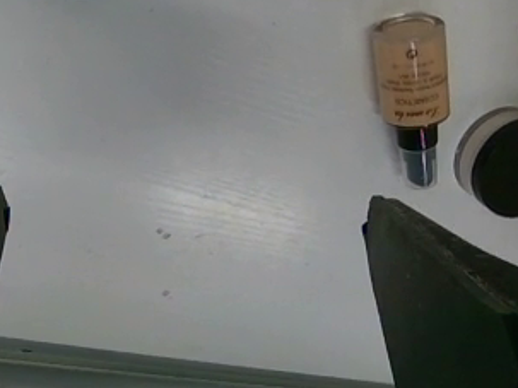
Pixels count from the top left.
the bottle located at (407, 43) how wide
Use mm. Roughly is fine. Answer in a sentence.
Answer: For the bottle located at (407, 43), the width is 35 mm.
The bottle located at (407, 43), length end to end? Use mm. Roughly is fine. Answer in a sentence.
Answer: The physical length of the bottle located at (407, 43) comes to roughly 98 mm.
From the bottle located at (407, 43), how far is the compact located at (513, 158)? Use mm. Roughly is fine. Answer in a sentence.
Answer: The segment joining the bottle located at (407, 43) and the compact located at (513, 158) has a length of 110 mm.
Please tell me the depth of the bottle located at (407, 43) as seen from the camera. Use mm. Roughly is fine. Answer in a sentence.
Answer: The camera sees the bottle located at (407, 43) at a depth of 336 mm.
